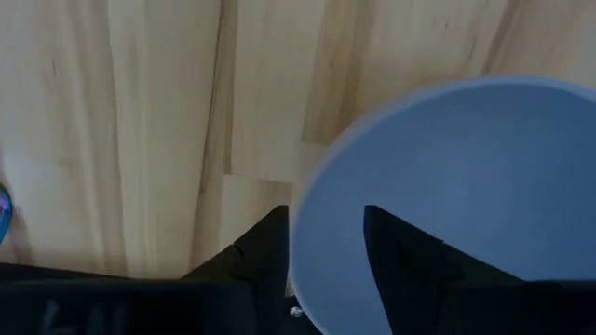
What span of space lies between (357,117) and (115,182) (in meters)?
0.15

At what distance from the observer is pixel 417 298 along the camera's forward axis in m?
0.07

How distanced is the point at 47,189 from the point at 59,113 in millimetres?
54

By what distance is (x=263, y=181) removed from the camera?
0.19m

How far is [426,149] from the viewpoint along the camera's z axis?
0.547ft

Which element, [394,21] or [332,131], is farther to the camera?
[332,131]

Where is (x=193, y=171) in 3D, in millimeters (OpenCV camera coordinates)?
(-67, 1, 187)

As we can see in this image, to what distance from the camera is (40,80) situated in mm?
165

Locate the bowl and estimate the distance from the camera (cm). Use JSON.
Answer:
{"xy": [447, 186], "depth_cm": 18.0}

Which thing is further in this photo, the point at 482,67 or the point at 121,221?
the point at 121,221

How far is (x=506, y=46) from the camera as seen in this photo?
16.1 centimetres

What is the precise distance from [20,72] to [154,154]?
80 mm

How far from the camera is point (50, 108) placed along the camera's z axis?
171 mm

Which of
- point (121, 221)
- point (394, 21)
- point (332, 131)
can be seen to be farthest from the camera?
point (121, 221)

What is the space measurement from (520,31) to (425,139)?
0.08 m

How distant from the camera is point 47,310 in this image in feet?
0.12

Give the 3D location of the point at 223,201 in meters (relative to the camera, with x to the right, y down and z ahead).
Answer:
(-0.050, 0.020, 0.196)

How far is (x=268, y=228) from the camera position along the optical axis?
0.08m
